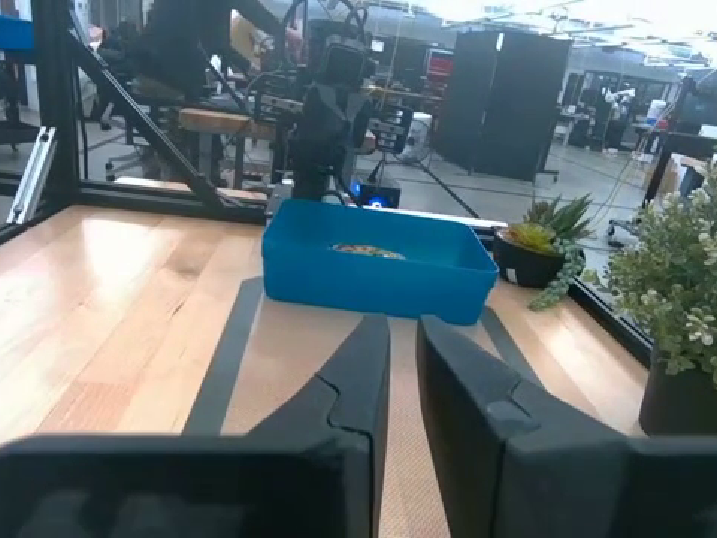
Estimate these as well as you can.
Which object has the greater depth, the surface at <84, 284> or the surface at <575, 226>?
surface at <575, 226>

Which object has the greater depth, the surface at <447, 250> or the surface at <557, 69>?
surface at <557, 69>

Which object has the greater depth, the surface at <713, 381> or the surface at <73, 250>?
surface at <73, 250>

